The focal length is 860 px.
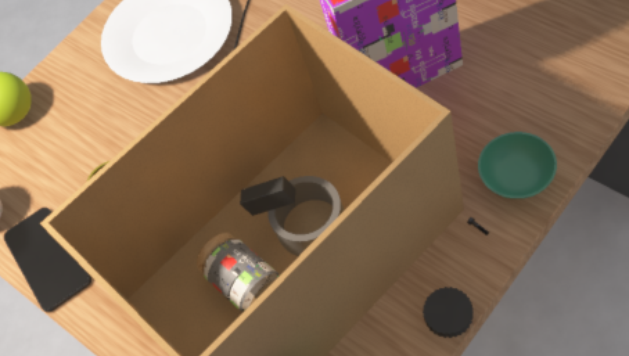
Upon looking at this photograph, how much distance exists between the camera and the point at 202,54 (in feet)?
4.277

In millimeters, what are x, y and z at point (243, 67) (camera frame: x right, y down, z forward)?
(-85, -132, 1035)

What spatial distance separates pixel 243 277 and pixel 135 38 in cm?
51.1

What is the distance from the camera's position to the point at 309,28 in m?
1.019

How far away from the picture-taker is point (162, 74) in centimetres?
130.0

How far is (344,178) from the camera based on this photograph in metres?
1.151

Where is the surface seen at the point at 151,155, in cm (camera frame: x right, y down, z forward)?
(-18.8, -2.5, 100.6)

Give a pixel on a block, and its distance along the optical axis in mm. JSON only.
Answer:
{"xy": [268, 196], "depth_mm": 1065}

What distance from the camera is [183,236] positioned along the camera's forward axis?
113.9 centimetres

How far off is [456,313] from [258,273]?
241 mm

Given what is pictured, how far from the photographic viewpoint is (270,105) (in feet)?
3.666

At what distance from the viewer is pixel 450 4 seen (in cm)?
109.8

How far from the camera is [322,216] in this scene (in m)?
1.128

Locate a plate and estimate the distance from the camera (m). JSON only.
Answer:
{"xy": [166, 29], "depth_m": 1.358}

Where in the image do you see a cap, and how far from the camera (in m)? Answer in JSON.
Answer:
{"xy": [448, 312], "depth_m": 1.011}
